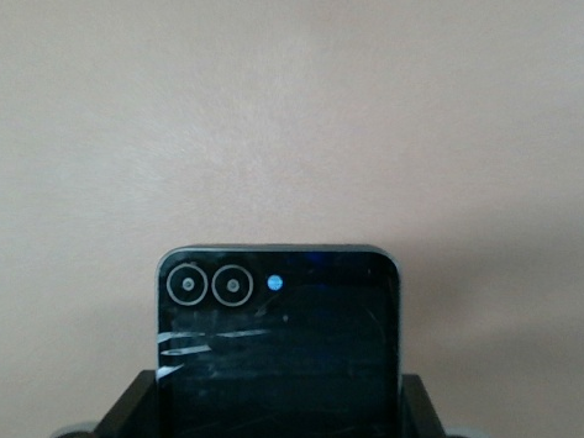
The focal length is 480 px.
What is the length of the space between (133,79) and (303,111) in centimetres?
8.9

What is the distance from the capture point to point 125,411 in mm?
130

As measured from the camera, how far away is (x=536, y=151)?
0.767 ft

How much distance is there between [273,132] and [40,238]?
13.4cm

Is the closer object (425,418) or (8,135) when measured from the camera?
(425,418)

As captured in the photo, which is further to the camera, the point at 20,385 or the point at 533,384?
the point at 20,385

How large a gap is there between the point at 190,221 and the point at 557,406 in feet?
0.69

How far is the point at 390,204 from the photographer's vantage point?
0.787 feet

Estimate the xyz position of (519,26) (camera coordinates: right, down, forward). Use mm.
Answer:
(114, -97, 233)

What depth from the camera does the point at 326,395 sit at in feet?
0.47

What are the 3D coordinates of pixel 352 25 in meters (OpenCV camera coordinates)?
(0.031, -0.098, 0.239)

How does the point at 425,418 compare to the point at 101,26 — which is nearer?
the point at 425,418

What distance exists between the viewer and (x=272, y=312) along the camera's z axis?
144 mm

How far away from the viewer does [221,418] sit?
14.5 cm

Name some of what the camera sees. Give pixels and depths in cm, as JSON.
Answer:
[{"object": "small black flip phone", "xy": [275, 365], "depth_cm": 14.4}]

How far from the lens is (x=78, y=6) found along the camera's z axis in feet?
0.82

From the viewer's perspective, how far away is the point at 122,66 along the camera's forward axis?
0.25m

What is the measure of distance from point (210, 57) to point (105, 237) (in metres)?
0.11
